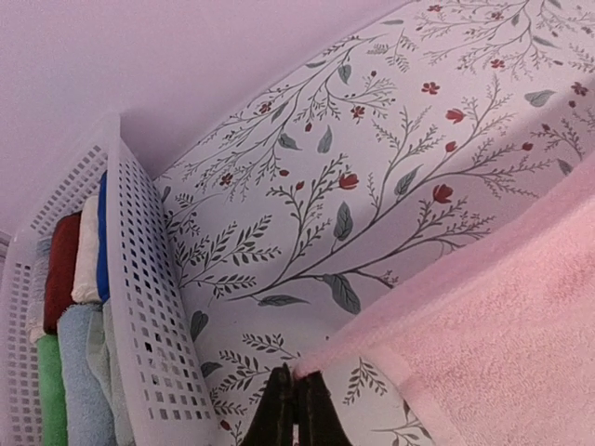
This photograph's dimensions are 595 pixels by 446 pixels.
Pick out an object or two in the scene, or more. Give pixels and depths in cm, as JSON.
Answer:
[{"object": "pale mint green towel", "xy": [51, 395], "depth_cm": 20.5}]

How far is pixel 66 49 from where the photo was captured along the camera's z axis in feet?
0.754

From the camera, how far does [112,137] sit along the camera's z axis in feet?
0.820

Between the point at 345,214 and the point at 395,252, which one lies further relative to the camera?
the point at 345,214

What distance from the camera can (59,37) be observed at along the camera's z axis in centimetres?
21.7

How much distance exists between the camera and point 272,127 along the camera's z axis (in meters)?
0.312

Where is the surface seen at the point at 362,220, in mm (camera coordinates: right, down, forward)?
(49, 1, 227)

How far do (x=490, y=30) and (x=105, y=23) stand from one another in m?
0.389

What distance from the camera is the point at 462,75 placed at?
9.40 inches

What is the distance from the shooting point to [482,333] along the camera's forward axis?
0.143 metres

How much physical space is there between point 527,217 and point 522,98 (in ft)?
0.373

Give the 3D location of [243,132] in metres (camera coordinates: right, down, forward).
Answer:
(-0.056, -0.093, 0.331)

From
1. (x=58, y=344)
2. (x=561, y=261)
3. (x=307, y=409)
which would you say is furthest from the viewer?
(x=58, y=344)

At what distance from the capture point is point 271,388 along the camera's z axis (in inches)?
3.02

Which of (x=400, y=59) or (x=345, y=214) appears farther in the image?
(x=400, y=59)

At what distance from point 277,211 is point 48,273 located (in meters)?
0.261

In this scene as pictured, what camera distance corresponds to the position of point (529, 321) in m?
0.134

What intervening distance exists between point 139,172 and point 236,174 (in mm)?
104
